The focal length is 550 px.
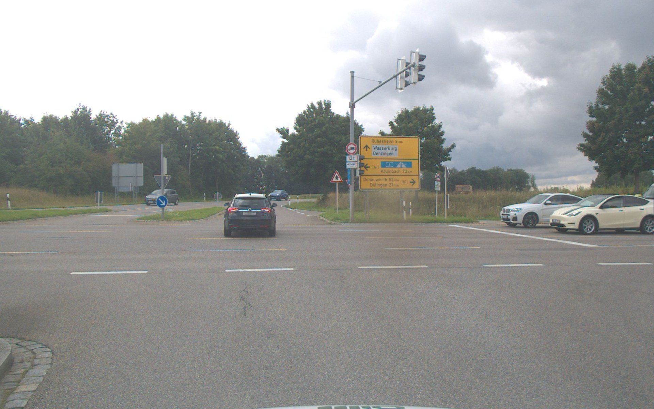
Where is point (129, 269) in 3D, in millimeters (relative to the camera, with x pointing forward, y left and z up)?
(11206, 4132, -1328)

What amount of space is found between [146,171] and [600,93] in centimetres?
5169

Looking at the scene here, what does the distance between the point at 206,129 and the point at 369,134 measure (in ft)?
175

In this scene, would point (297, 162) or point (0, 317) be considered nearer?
point (0, 317)

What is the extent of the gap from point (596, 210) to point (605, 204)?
0.45m

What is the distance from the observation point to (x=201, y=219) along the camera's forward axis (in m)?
28.9

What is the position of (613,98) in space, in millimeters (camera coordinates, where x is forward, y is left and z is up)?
(42008, -21450, 7470)

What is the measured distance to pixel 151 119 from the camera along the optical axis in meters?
79.9

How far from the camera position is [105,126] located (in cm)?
7651

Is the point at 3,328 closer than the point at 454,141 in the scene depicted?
Yes

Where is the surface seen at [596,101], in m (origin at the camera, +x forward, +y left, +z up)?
(41.46, -19.92, 7.16)

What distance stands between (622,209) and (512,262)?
497 inches

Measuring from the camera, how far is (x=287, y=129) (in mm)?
61121

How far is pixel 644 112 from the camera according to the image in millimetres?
39278

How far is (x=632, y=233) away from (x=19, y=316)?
21.7 metres

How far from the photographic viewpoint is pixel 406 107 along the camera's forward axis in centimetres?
4699

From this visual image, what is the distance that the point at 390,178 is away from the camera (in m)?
30.0

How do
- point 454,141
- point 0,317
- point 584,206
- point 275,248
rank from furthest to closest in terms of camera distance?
point 454,141 > point 584,206 > point 275,248 > point 0,317

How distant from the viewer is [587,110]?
42.5m

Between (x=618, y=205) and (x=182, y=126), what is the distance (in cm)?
6596

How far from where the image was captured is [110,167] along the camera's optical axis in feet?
194

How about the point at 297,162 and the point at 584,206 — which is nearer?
the point at 584,206

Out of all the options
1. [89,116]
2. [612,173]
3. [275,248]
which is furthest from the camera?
[89,116]
